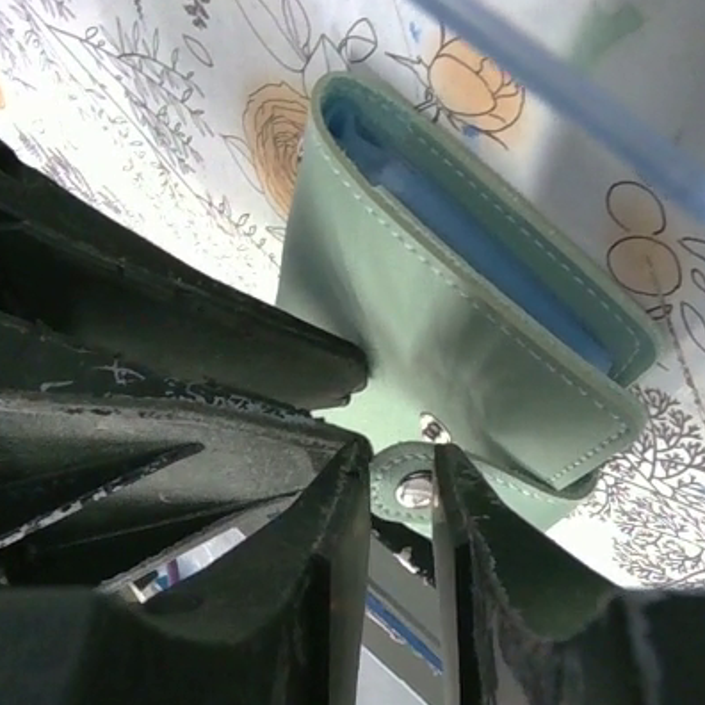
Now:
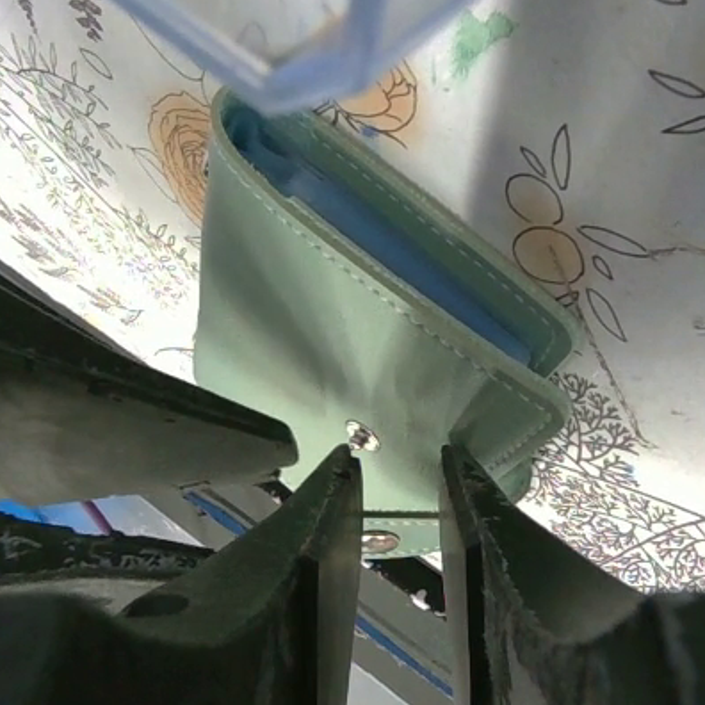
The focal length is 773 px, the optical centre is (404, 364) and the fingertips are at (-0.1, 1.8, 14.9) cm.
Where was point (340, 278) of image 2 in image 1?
[420, 271]
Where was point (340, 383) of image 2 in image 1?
[413, 376]
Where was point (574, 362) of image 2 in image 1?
[657, 376]
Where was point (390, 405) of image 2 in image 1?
[463, 402]
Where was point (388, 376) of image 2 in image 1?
[462, 373]
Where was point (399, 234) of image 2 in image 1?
[487, 232]
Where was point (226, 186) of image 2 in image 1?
[316, 171]
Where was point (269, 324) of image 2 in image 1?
[344, 316]
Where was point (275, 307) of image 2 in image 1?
[351, 297]
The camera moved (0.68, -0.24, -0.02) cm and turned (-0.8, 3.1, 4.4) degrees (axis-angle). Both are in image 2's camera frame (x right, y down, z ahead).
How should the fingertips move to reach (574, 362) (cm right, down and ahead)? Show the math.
In image 1: (657, 376)
Lens distortion: small
Without the rotation = (657, 376) rotated by (0.8, -3.1, -4.4) degrees = (611, 348)
Shift in x = 611 - 574 = 37 px
Pixels from centre = 611 - 404 = 207 px
Depth = (focal length · move right - pixels from centre · move ahead) / shift = (773 · 0.68 - 207 · (-0.02)) / 37 = (525.64 - (-4.14)) / 37 = 529.78 / 37 = 14.3 cm
Right of the camera = (x - centre x) · depth / focal length = (574 - 404) · 14.3 / 773 = 3.1 cm
Down from the camera = (y - centre y) · depth / focal length = (362 - 364) · 14.3 / 773 = 0.0 cm
Offset = (right, down, depth) - fingertips = (3.1, 0.0, 14.3) - (-0.1, 1.8, 14.9) = (3.2, -1.8, -0.6) cm
Between the fingers? maybe
